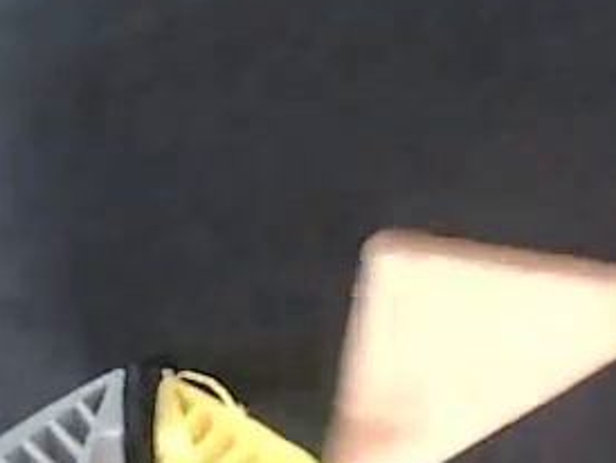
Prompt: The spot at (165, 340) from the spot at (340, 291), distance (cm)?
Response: 2.1 centimetres

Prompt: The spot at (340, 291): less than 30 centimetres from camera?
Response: yes

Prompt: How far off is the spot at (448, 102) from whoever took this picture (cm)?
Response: 10.7 centimetres

